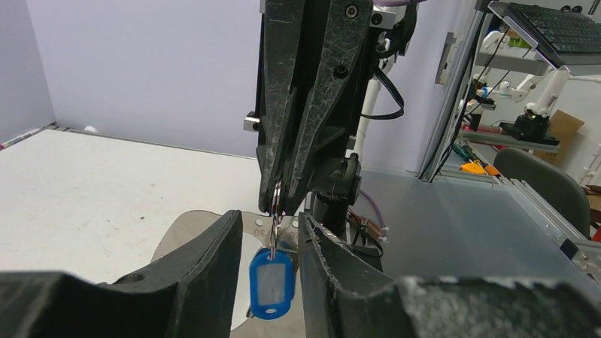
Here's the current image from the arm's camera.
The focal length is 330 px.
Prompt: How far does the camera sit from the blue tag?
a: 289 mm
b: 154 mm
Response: b: 154 mm

